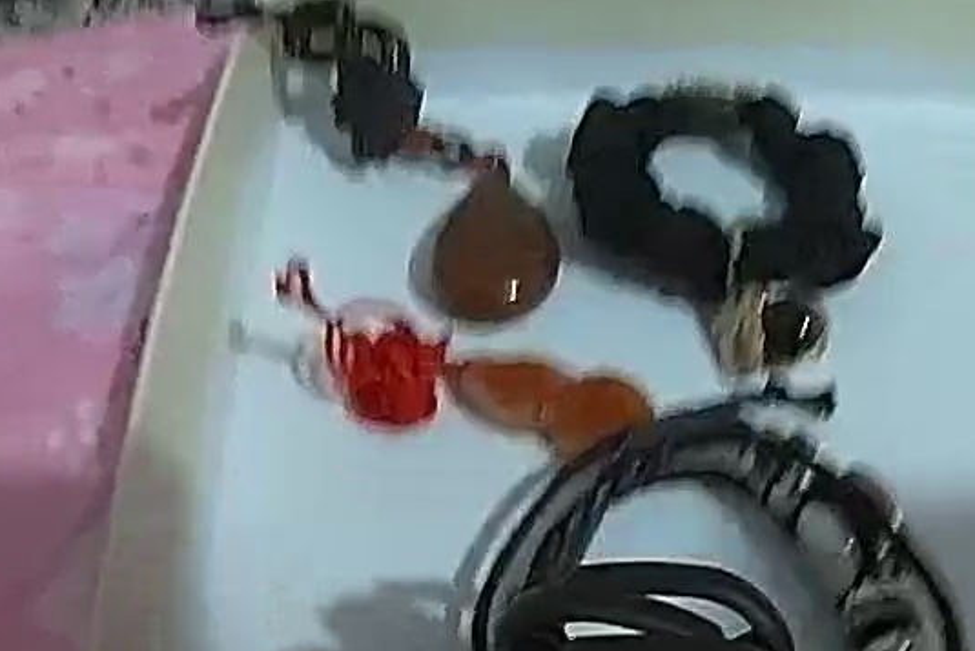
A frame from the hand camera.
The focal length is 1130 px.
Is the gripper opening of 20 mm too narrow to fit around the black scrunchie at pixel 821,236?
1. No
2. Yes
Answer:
2
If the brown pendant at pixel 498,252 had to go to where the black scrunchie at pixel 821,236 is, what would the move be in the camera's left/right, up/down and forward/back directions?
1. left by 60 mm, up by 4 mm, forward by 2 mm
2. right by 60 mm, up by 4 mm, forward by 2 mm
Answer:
2
